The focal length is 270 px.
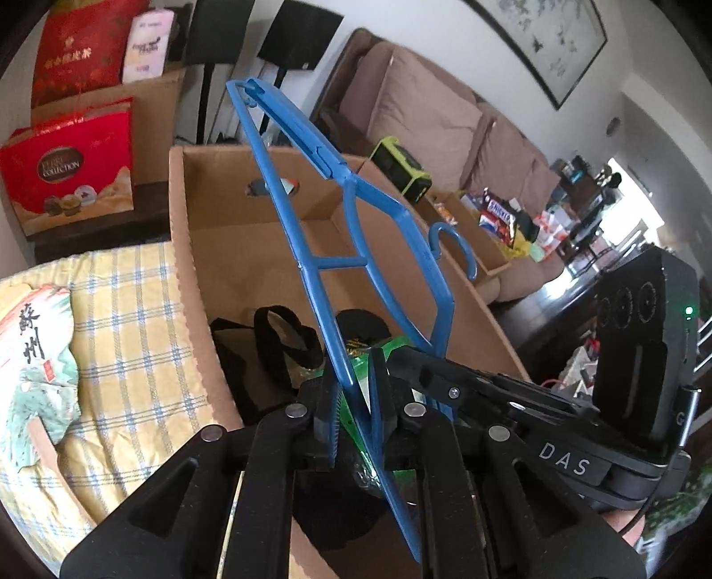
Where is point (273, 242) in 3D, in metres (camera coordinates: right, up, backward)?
(-0.098, 0.055, -0.323)

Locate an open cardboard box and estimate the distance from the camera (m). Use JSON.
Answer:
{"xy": [186, 249], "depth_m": 0.143}

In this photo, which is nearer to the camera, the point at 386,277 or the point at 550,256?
the point at 386,277

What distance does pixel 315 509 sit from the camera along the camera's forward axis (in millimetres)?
170

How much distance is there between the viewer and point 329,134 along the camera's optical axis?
2.636ft

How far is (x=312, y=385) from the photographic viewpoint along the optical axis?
9.5 cm

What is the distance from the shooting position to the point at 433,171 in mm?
916

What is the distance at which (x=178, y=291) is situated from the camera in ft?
0.777

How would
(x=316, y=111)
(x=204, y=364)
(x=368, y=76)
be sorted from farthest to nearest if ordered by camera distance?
(x=316, y=111), (x=368, y=76), (x=204, y=364)

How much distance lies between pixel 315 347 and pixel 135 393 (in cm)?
17.6

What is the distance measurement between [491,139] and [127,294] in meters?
1.438

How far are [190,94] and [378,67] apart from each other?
61.2cm

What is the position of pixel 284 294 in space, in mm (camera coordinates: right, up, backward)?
(-74, -7, -288)

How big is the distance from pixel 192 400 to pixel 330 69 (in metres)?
1.094

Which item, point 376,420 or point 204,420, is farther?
point 204,420

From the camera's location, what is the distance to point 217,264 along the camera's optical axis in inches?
10.66

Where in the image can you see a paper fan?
(35,356)

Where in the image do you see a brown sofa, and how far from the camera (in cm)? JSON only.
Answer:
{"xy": [436, 111], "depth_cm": 79.1}

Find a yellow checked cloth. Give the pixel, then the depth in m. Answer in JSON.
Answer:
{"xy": [134, 347], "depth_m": 0.186}

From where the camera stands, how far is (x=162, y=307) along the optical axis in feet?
0.721

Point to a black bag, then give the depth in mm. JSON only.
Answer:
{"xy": [267, 347], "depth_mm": 230}

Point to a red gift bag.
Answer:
[71,165]

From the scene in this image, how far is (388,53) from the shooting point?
653 mm
